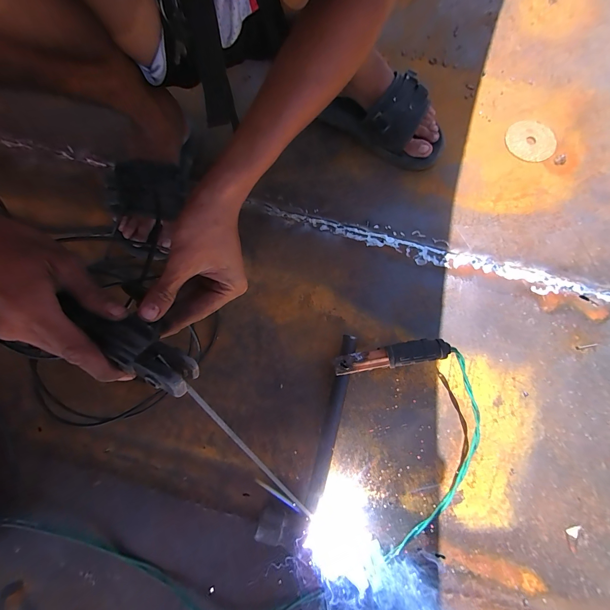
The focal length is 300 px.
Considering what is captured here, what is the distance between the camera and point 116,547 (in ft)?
1.205

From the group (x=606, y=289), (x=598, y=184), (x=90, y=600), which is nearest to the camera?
(x=90, y=600)

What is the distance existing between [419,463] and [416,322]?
0.628ft

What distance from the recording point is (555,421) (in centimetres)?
41.4

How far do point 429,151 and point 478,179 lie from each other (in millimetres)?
103

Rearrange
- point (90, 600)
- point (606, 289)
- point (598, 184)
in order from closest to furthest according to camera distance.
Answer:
point (90, 600)
point (606, 289)
point (598, 184)

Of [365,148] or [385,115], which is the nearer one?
[385,115]

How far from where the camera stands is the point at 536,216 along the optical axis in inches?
19.01

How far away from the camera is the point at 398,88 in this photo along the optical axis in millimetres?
454

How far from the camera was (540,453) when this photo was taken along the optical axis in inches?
15.90

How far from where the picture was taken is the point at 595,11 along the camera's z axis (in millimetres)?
587

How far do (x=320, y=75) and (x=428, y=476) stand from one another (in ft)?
1.553

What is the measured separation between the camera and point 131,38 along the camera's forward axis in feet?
1.045

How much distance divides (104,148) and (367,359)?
54.7 cm

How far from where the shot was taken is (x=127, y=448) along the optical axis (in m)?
0.400

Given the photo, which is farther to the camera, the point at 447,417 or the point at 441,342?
the point at 447,417

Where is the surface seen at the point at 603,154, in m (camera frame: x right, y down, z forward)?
(0.510, -0.257, 0.507)

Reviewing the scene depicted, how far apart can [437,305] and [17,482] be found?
2.009ft

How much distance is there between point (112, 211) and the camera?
43.4 cm

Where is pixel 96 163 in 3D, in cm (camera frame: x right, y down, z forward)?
(-35.4, -24.1, 50.4)

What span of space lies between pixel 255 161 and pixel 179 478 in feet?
1.305

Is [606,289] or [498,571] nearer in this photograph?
[498,571]

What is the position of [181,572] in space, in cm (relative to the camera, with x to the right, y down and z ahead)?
(-15.0, 32.6, 36.2)
